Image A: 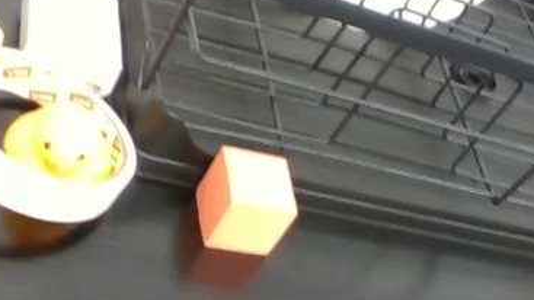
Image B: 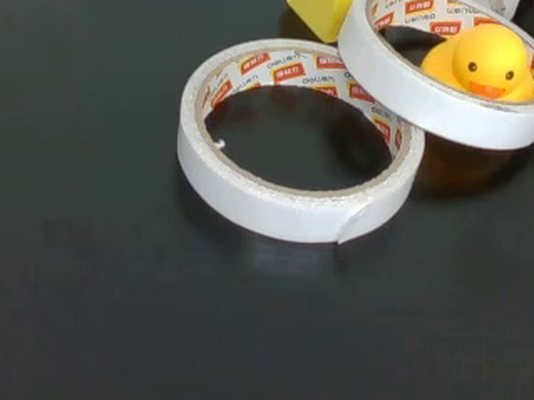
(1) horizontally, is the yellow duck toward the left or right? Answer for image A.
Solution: left
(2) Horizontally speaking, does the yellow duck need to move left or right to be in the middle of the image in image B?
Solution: left
